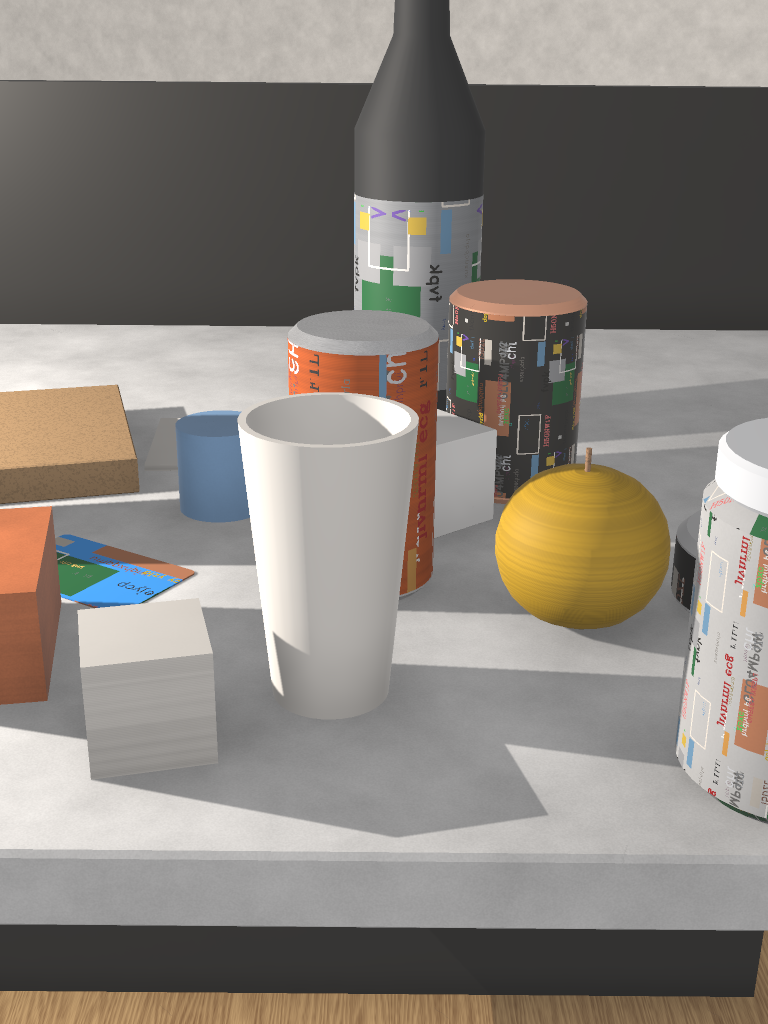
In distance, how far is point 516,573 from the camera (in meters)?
0.518

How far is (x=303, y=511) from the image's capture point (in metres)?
0.429

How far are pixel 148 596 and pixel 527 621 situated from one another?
172mm

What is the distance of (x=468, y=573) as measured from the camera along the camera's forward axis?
59.1 cm

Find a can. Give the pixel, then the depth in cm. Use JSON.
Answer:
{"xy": [518, 372], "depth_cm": 64.3}

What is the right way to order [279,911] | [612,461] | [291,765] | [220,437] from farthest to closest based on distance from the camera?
1. [612,461]
2. [220,437]
3. [291,765]
4. [279,911]

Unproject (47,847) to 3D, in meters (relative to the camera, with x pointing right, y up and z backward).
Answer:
(-0.108, -0.107, -0.395)

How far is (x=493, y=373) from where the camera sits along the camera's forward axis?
64.6 cm

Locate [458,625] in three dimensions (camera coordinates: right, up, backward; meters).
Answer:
(0.033, -0.050, -0.541)

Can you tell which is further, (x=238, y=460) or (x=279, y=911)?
(x=238, y=460)

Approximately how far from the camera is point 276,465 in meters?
0.425

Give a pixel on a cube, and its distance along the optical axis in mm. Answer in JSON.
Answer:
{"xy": [147, 688], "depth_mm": 423}

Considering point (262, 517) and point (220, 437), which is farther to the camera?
point (220, 437)

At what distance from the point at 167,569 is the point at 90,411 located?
7.95 inches

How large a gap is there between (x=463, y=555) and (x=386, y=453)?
7.60 inches

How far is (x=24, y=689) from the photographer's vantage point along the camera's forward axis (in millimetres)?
475

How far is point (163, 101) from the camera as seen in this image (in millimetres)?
984

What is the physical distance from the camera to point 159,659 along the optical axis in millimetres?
420

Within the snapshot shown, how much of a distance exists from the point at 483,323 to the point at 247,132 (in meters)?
0.440
